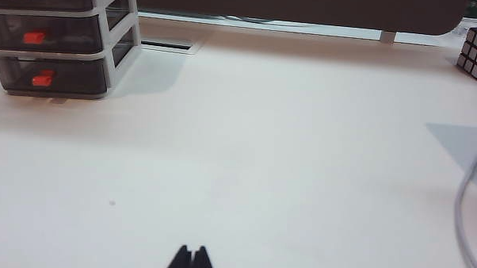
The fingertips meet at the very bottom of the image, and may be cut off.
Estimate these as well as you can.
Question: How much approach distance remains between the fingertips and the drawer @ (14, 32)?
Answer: Close to 33.2 cm.

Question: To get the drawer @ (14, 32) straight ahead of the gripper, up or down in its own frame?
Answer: You'd move down.

